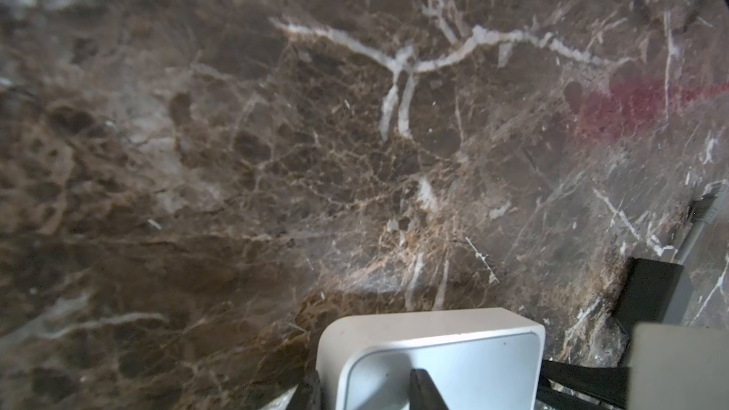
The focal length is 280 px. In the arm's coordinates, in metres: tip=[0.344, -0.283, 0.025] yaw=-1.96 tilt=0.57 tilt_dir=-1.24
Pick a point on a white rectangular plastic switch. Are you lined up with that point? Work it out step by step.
White rectangular plastic switch: at (445, 366)
Spot straight below the gripper: (361, 389)
Offset right in the image ≈ 0.030 m
Offset up in the image ≈ 0.004 m
Image right, in the arm's axes = (cos(yaw), sin(yaw)) = (cos(-1.96), sin(-1.96)) = (-0.379, -0.925)
Image up, in the arm's axes = (-sin(yaw), cos(yaw)) = (0.925, -0.379)
Move = offset right * image right + offset up * image up = 0.030 * (-0.379, -0.925) + 0.004 * (0.925, -0.379) = (-0.008, -0.029) m
New position = tip + move = (0.344, -0.283) + (-0.008, -0.029) = (0.336, -0.312) m
Distance to move = sqrt((-0.008)^2 + (-0.029)^2) = 0.030 m
Lined up (within 0.02 m)? 0.030 >= 0.02, so no
